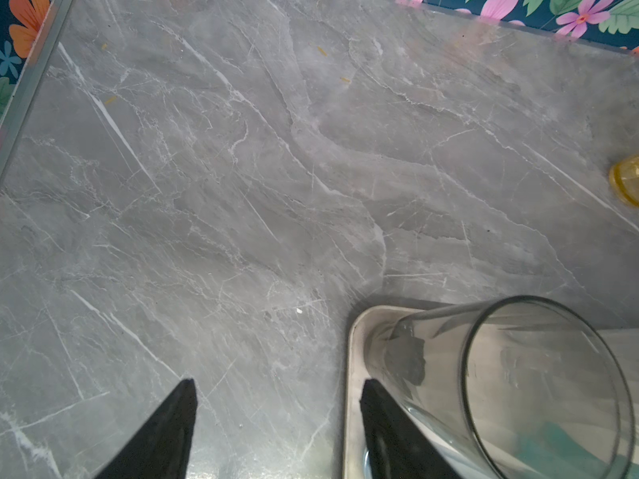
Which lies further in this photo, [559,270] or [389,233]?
[559,270]

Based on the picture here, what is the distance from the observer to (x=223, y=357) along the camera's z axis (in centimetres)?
23.2

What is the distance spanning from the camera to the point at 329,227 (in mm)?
286

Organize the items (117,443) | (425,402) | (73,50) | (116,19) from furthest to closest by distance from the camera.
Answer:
1. (116,19)
2. (73,50)
3. (117,443)
4. (425,402)

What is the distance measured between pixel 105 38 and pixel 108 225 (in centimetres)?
21.2

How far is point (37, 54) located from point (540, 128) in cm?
60.9

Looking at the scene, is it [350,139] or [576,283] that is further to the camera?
[576,283]

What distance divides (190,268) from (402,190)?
9.44 inches

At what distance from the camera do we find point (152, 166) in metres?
0.256

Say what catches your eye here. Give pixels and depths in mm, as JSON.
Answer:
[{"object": "grey marble tabletop", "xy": [204, 207], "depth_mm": 259}]

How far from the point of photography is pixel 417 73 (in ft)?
1.201

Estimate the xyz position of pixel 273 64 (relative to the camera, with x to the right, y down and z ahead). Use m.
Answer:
(-0.057, -0.196, 0.320)

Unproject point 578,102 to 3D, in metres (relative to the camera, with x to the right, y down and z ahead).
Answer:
(0.338, -0.170, 0.414)

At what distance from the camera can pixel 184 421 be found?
77 millimetres

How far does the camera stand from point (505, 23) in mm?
426

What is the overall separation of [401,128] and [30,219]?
0.400 metres

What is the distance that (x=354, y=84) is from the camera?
0.339 m

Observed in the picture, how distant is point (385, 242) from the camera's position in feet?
0.976
